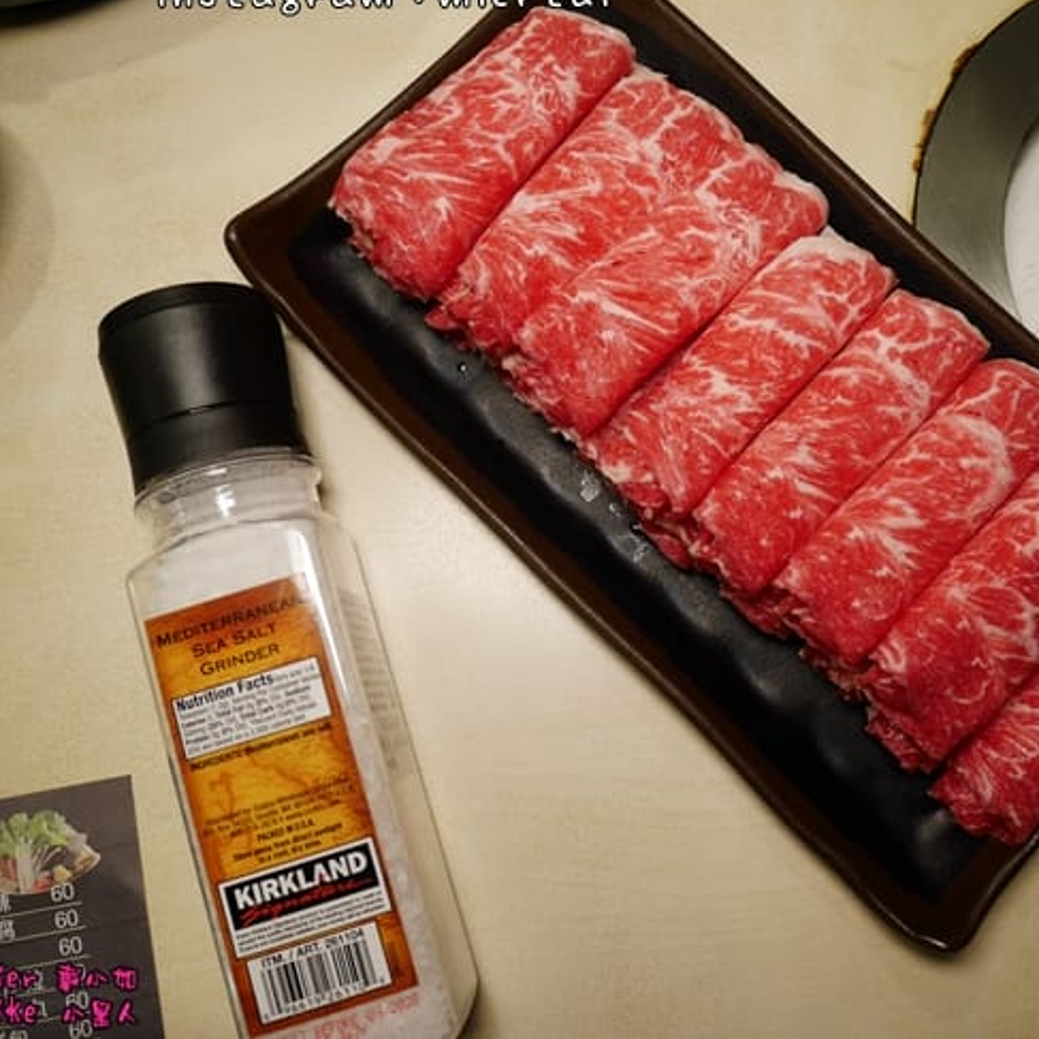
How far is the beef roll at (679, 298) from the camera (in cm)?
31.6
